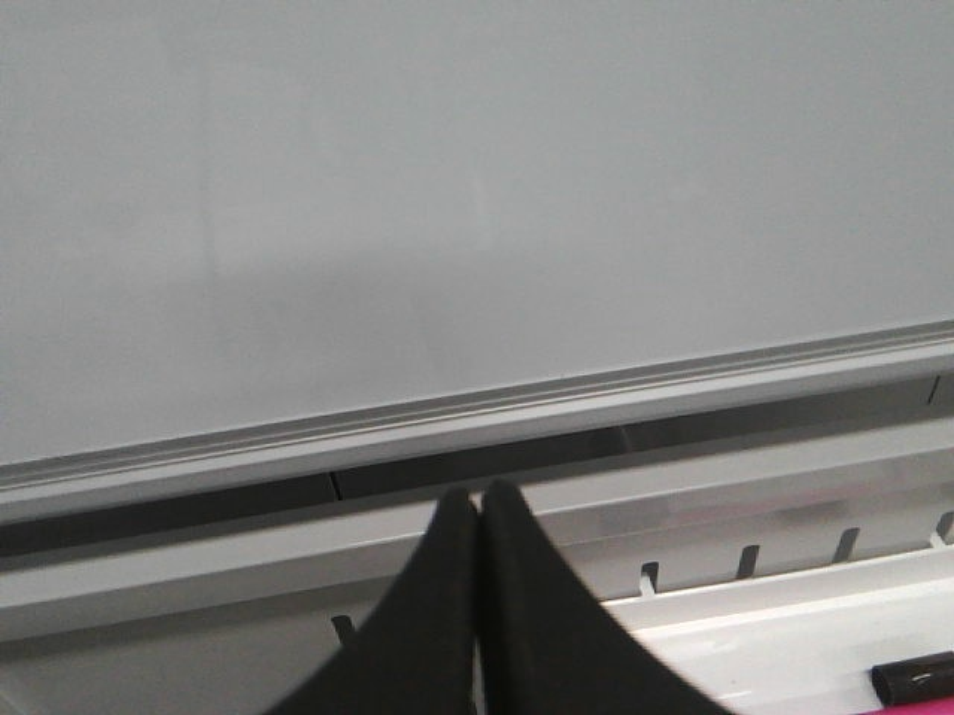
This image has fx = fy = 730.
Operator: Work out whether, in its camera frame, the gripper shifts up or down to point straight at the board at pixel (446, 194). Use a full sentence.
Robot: For pointing at the board at pixel (446, 194), the required shift in the wrist image is up.
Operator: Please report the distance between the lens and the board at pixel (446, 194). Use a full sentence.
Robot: The picture puts the board at pixel (446, 194) at a depth of 20.6 cm.
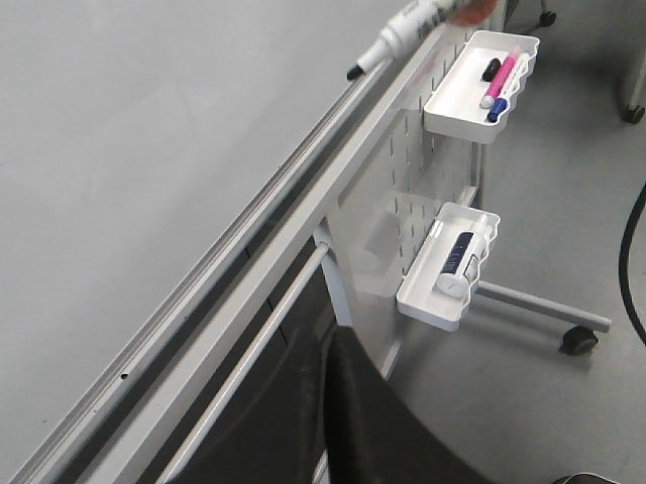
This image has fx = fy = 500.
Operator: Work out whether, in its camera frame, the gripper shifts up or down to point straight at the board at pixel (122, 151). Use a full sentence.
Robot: For pointing at the board at pixel (122, 151), the required shift in the wrist image is up.
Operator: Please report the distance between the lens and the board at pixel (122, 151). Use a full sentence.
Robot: The picture puts the board at pixel (122, 151) at a depth of 21.1 cm.
